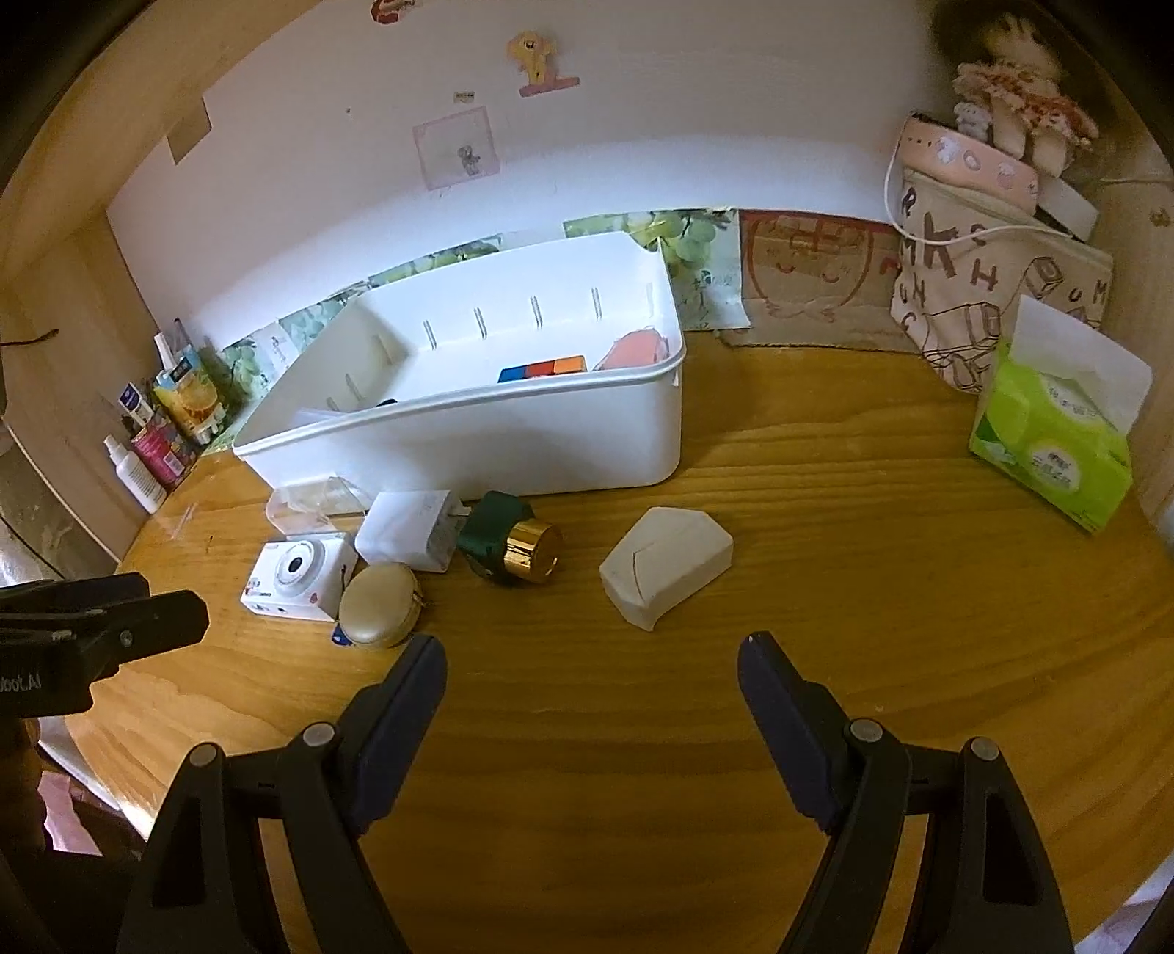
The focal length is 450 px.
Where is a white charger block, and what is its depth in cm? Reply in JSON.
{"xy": [674, 551], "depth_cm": 20.3}
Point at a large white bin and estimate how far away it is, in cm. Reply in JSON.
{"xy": [430, 343], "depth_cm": 43.0}
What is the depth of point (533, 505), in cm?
26.8
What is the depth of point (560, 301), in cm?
39.2
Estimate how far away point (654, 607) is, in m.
0.19
